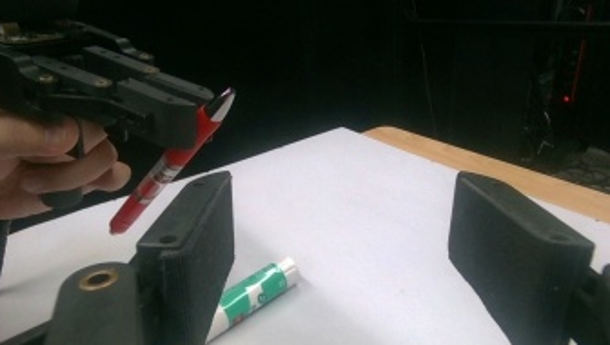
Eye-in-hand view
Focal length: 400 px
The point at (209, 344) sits 11.3 in from the camera.
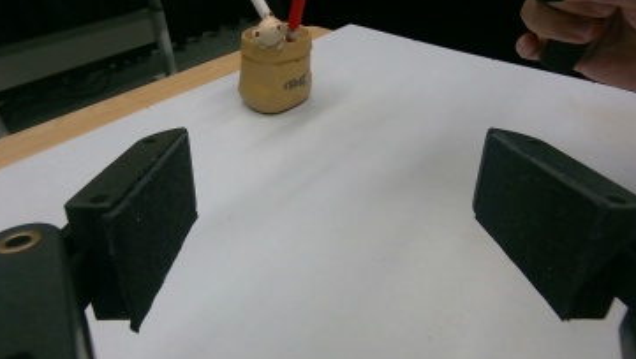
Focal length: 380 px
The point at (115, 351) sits 8.5 in from the camera.
